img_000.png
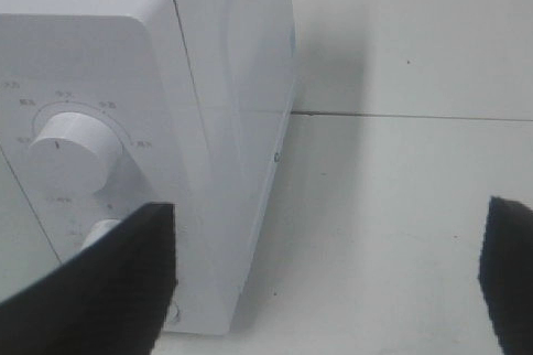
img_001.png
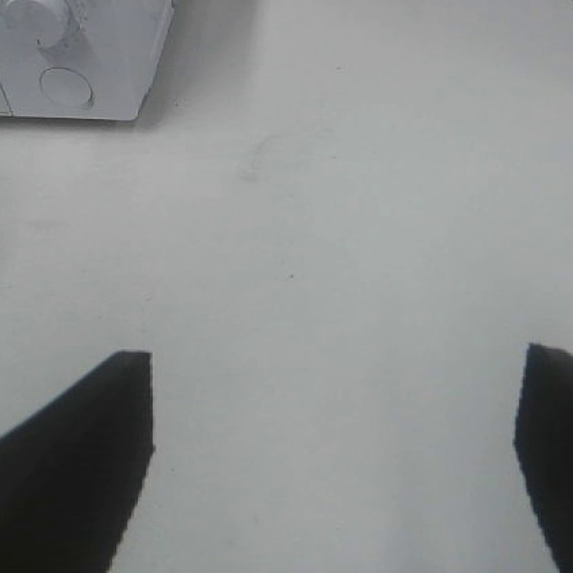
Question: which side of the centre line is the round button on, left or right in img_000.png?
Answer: left

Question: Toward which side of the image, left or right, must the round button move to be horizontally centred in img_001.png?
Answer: right

